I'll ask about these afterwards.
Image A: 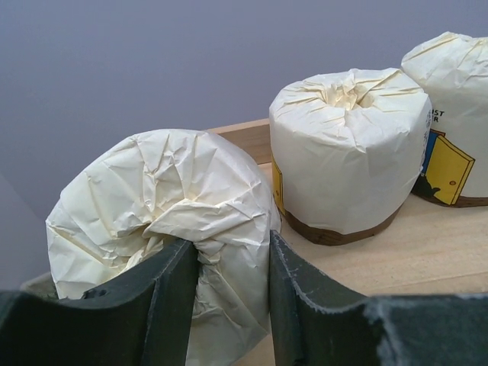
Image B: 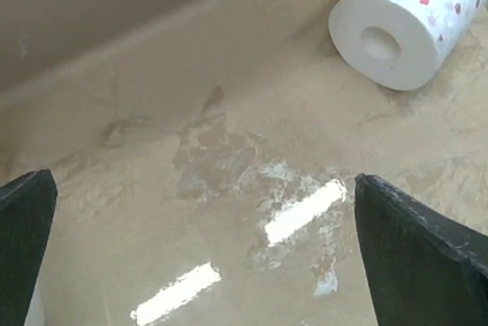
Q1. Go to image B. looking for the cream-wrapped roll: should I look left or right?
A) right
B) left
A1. A

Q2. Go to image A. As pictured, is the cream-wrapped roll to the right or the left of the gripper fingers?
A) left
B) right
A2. B

